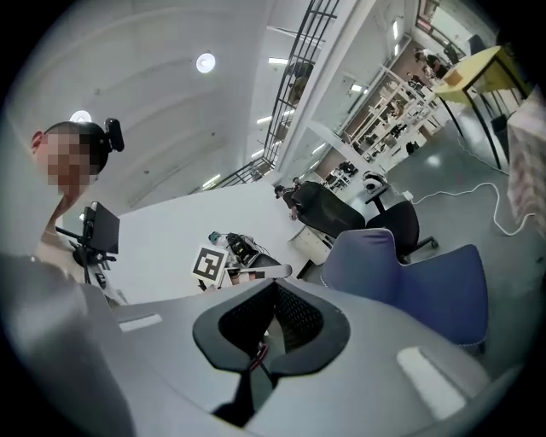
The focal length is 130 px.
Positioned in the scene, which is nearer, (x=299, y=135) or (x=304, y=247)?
(x=304, y=247)

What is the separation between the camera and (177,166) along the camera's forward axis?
176.09 inches

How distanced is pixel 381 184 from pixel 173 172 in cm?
705.5

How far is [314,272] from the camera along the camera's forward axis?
2220 millimetres

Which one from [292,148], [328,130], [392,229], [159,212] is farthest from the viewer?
[292,148]

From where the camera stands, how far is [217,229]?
7.510ft

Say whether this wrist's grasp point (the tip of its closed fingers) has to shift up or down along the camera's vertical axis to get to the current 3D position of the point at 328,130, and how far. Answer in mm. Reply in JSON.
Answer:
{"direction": "up", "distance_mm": 2345}

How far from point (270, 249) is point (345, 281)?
6.746ft

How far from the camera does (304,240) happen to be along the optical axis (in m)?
2.205

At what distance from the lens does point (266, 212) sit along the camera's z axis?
2.713 metres

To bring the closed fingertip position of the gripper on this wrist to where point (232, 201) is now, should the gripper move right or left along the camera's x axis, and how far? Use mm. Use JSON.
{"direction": "left", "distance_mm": 864}

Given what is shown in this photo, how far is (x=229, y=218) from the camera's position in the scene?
243.4 cm

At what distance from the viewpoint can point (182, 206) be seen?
2.291 meters

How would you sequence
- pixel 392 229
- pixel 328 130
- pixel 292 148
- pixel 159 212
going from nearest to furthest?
pixel 392 229
pixel 159 212
pixel 328 130
pixel 292 148

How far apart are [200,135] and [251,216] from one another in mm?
4382

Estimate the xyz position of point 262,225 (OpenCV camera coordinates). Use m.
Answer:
(-0.229, 0.197, 2.554)

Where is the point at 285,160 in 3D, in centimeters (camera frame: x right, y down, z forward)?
(43.9, -208.3, 462.1)

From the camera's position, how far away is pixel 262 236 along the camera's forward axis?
2461 millimetres

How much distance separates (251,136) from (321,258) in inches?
246.19

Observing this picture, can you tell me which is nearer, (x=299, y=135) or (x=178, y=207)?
(x=178, y=207)

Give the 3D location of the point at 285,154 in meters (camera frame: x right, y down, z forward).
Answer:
(0.416, -2.217, 4.326)

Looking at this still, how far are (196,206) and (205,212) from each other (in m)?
0.222

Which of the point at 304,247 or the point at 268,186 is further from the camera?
the point at 268,186

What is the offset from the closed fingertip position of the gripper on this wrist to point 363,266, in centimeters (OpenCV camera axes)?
(37.7, 15.8, 34.4)

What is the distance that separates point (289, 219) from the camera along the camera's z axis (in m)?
2.799

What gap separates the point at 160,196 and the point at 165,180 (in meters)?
0.904

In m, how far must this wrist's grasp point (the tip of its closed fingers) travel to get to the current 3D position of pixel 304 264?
2.666
